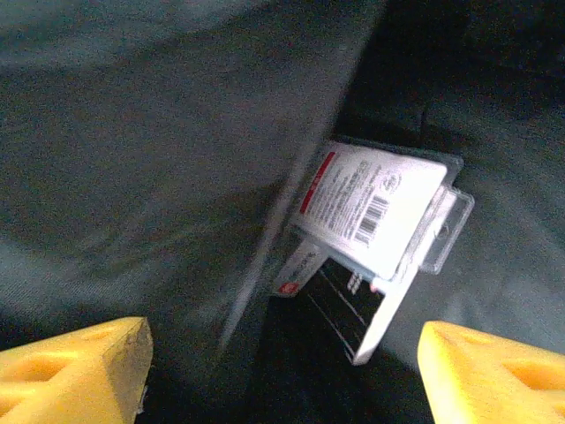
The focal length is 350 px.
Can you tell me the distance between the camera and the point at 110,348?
7.4 centimetres

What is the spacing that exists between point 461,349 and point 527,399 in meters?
0.017

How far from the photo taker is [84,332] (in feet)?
0.265

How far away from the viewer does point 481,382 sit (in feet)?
0.216

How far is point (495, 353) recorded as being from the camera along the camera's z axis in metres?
0.072

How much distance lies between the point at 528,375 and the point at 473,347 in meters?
0.011

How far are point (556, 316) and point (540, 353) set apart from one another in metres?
0.160

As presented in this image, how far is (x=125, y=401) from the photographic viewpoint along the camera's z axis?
0.265 ft

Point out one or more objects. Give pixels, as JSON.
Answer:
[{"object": "packet", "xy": [375, 208]}]

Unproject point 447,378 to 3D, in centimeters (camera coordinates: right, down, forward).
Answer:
(3.9, 3.9, 7.9)

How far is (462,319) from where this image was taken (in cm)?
22.5

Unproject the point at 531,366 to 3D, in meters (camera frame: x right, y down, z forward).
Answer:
(0.051, 0.032, 0.070)

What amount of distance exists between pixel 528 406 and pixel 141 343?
0.083 metres

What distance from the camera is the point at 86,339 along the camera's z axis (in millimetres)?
77

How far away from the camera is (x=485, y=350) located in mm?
73
